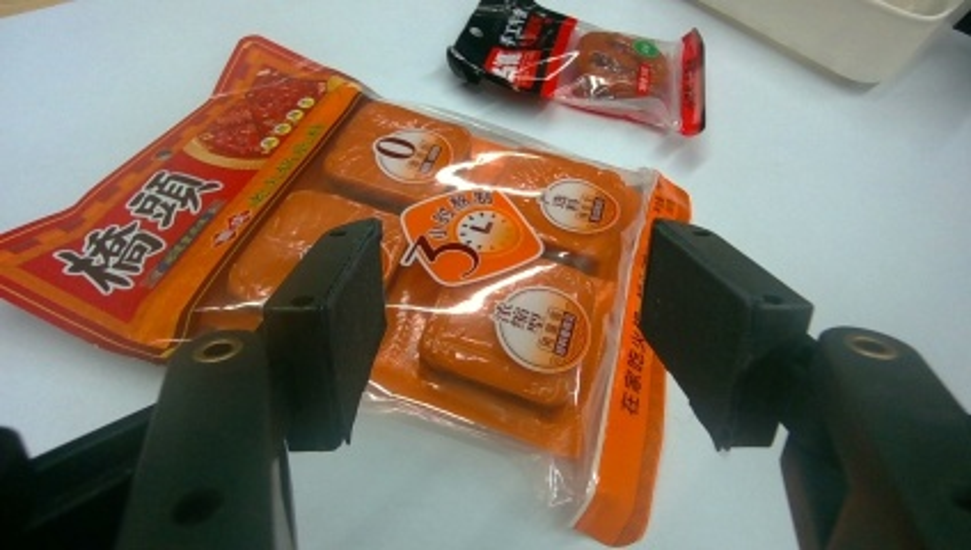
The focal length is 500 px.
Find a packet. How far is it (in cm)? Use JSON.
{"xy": [619, 74], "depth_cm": 28.9}
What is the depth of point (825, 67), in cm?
36.1
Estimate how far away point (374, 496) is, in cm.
16.5
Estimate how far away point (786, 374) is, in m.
0.077
